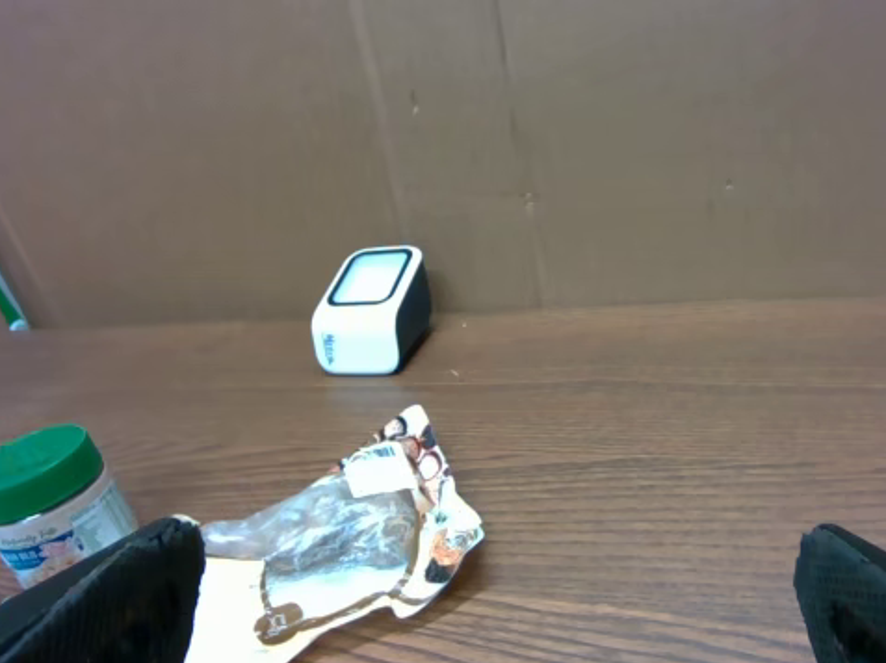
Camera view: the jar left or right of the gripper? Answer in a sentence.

The jar lies to the gripper's left.

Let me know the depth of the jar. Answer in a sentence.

In this image, the depth of the jar is roughly 13.3 inches.

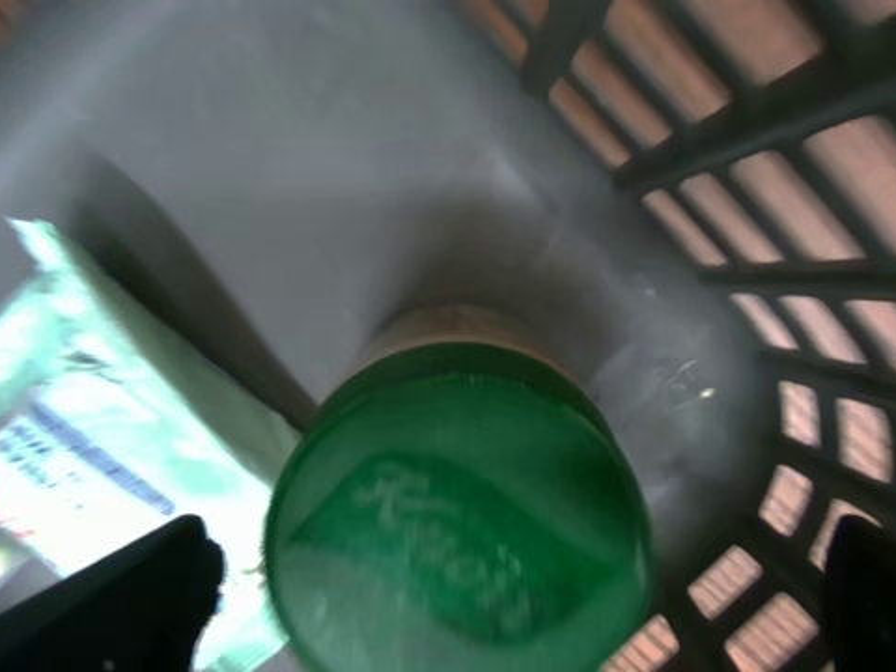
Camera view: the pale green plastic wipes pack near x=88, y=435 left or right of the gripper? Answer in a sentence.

The pale green plastic wipes pack near x=88, y=435 lies to the gripper's left.

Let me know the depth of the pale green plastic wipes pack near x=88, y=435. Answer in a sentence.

In this image, the depth of the pale green plastic wipes pack near x=88, y=435 is roughly 6.0 inches.

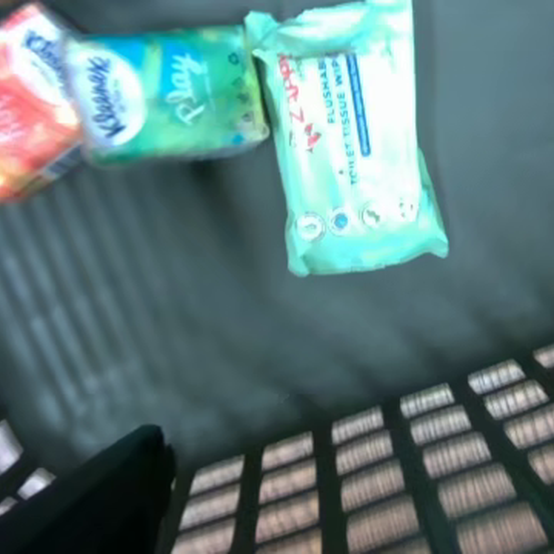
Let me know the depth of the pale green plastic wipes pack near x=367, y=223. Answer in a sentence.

In this image, the depth of the pale green plastic wipes pack near x=367, y=223 is roughly 9.3 inches.

